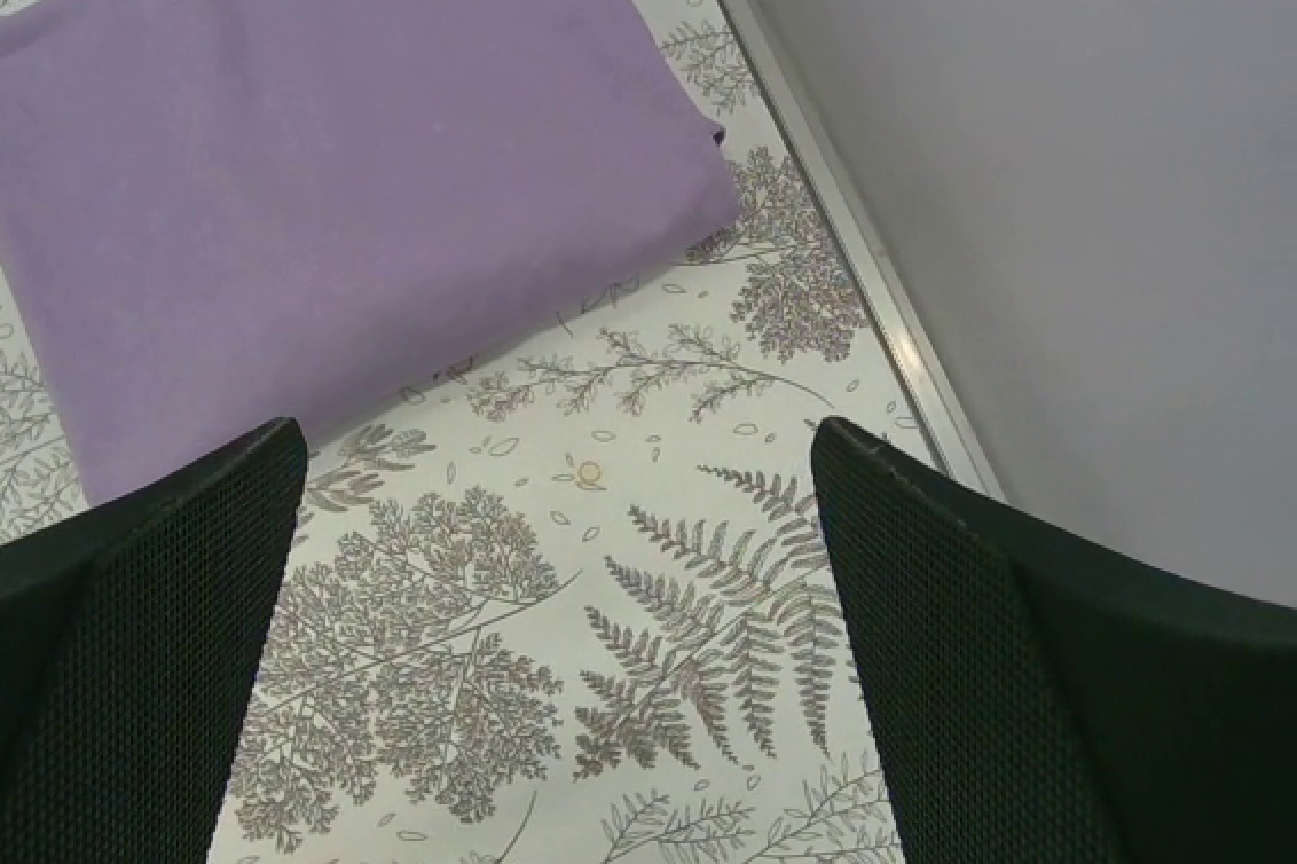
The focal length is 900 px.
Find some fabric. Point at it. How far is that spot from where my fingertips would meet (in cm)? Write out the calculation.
Where the fingertips would meet: at (556, 440), depth: about 14.9 cm
Fabric: at (292, 163), depth: about 32.9 cm
Ahead = object depth - fingertip depth = 32.9 - 14.9 = 18.0 cm
Right of the fingertips: about -9.8 cm
Down from the fingertips: about -7.8 cm
Total distance = sqrt(ahead^2 + right^2 + down^2) = sqrt(18.0^2 + (-9.8)^2 + (-7.8)^2) = 21.9 cm
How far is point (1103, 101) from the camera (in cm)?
25.0
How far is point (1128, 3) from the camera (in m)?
0.232
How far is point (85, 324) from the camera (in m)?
0.314
